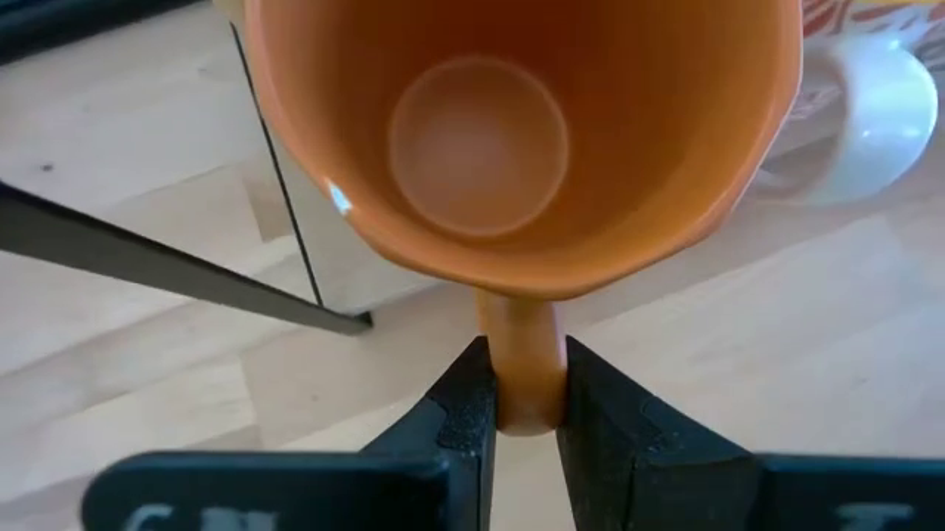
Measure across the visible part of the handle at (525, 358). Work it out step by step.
True size: about 1.4 cm
Edge pixels: (493, 364), (564, 352)
Size in the image = sqrt((564 - 493)^2 + (364 - 352)^2) = 72 px
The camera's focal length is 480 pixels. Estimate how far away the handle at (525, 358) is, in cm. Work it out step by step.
Distance = focal length * true size / size in the image = 480 * 1.4 / 72 = 9.3 cm
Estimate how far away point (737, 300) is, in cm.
22.6
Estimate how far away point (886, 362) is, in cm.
22.0
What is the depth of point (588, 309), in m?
0.225
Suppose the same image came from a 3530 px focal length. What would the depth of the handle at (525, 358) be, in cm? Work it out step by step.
Distance = focal length * true size / size in the image = 3530 * 1.4 / 72 = 68.6 cm
